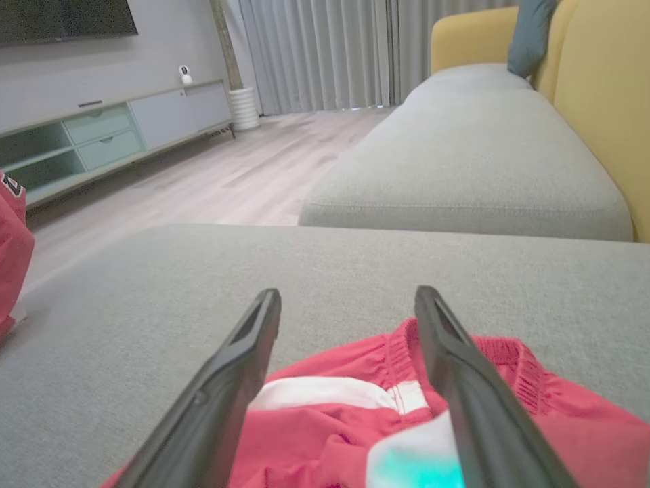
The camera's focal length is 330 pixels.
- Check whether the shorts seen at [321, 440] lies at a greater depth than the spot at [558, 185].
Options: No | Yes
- No
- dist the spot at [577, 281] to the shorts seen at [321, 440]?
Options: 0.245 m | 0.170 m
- 0.245 m
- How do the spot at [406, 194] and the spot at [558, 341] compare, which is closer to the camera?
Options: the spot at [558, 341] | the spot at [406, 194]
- the spot at [558, 341]
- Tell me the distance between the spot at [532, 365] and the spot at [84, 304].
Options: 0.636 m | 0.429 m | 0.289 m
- 0.429 m
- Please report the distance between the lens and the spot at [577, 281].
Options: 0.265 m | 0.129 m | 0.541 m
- 0.265 m
